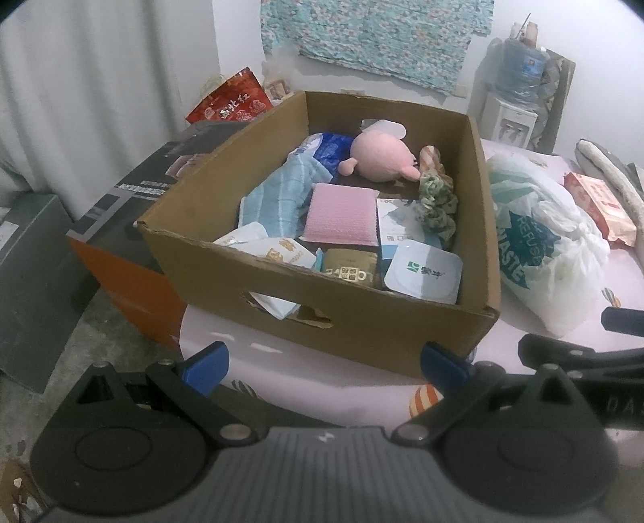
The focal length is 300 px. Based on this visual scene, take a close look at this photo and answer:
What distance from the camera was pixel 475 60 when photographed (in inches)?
51.57

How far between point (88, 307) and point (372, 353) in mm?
1071

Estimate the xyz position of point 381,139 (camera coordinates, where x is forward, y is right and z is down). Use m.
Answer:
(0.387, 0.081, -0.187)

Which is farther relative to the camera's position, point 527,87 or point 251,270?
point 527,87

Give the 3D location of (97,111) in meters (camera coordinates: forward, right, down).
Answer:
(0.800, -0.900, -0.643)

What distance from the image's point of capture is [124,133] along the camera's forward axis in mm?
999

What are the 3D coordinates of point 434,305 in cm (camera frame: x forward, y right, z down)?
(16.1, 6.2, 1.9)

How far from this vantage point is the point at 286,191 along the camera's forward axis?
344 millimetres

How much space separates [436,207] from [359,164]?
0.140m

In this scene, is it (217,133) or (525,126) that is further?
(525,126)

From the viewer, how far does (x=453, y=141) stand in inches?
16.13

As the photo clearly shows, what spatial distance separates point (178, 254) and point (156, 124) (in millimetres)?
1405

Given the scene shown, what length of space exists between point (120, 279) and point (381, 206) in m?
0.490

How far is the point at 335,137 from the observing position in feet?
1.457

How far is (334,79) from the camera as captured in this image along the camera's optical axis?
161.0 centimetres

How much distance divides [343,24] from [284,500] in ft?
6.412

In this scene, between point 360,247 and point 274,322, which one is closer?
point 274,322

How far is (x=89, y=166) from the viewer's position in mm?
862

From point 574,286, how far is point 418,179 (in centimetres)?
25.4

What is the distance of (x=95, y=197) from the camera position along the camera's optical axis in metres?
0.931

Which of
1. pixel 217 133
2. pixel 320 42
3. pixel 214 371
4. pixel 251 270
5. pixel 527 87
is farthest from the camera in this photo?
pixel 320 42

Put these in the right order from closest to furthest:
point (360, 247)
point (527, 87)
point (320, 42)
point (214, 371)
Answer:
point (214, 371) < point (360, 247) < point (527, 87) < point (320, 42)

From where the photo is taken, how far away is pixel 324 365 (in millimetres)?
257
